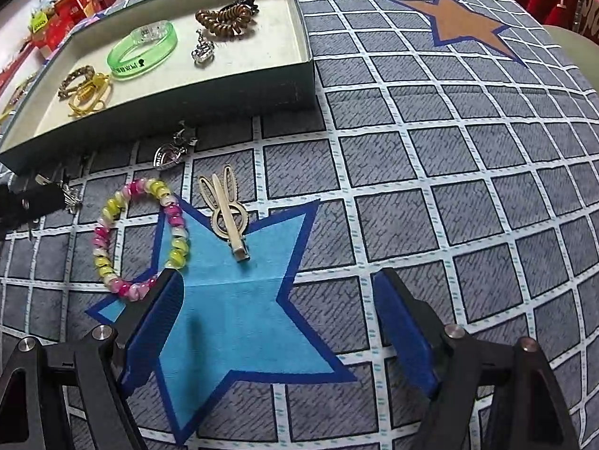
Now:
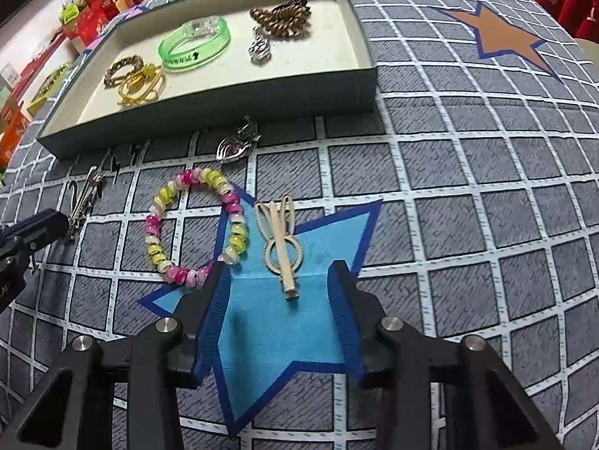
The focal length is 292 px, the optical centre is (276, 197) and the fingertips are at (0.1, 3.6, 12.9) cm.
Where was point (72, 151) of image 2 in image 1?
[28, 165]
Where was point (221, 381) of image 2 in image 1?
[163, 390]
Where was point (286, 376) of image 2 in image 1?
[225, 386]
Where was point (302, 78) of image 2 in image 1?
[239, 77]
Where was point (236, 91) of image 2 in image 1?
[176, 95]
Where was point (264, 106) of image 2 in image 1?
[204, 109]
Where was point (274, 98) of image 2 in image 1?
[213, 100]
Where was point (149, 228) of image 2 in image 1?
[97, 240]
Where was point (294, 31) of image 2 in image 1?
[238, 31]
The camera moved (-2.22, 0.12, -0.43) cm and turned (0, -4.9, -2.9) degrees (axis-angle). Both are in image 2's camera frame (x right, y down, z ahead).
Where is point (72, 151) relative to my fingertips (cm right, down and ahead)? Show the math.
Same point in image 1: (28, 165)
Lens distortion: too large to triangulate
Depth: about 21.5 cm
Right of the camera: about -18.5 cm
Down from the camera: about -4.1 cm
From the fingertips = (right, down, depth) - fingertips = (-18.5, -4.1, 21.5) - (0.1, 3.6, 12.9) = (-18.6, -7.7, 8.6) cm
Would the fingertips close on that exact spot? no
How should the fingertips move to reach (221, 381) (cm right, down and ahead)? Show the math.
Same point in image 1: (163, 390)
Lens distortion: too large to triangulate
Depth: about 11.8 cm
Right of the camera: about -2.7 cm
Down from the camera: about 8.8 cm
From the fingertips = (right, down, depth) - fingertips = (-2.7, 8.8, 11.8) - (0.1, 3.6, 12.9) = (-2.8, 5.2, -1.1) cm
Would the fingertips close on that exact spot? no
